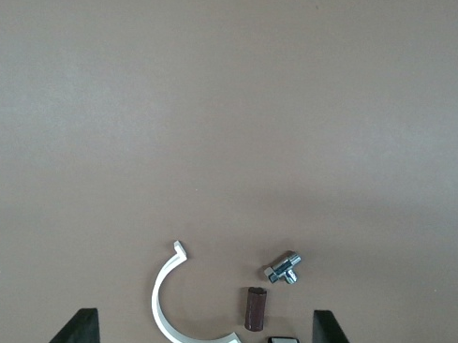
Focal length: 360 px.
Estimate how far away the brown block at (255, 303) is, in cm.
54.8
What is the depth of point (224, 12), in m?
0.52
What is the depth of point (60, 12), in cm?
50.0
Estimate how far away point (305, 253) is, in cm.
57.1
